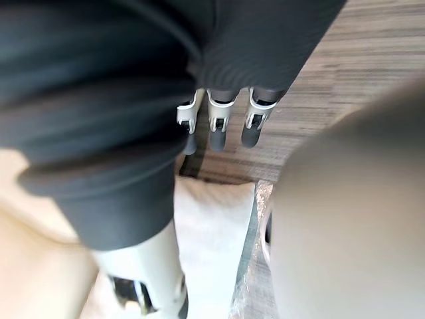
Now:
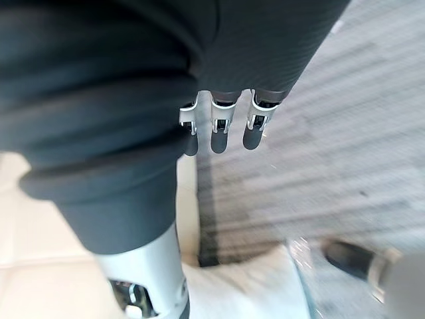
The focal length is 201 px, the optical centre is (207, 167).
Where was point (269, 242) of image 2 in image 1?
[243, 178]
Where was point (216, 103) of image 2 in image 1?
on the gripper
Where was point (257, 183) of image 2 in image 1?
hidden
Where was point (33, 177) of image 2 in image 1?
on the gripper
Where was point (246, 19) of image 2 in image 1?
on the gripper
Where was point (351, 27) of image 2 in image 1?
out of view
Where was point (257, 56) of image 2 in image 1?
on the gripper
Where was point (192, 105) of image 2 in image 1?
on the gripper
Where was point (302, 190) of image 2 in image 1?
[290, 141]
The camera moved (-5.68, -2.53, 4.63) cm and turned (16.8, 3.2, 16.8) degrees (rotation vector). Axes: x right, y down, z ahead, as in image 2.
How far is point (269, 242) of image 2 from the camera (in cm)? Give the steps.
Match in image 1: (243, 178)
Lens distortion: small
Corrected for the turn = (243, 178) rotated by (-16.8, -3.2, -16.8) degrees = (244, 229)
Parallax in x = 244 - 269 = -25 px
Pixels from centre = 244 - 207 = 37 px
Depth = (focal length * move right - pixels from centre * move ahead) / parallax = (201 * (-5.68) - 37 * 4.63) / (-25) = (-1141.68 - 171.31) / (-25) = -1312.99 / (-25) = 52.5 cm
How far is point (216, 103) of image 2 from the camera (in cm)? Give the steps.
Match in image 1: it moves with the camera, so can't triangulate
Estimated depth ~ 14.0 cm
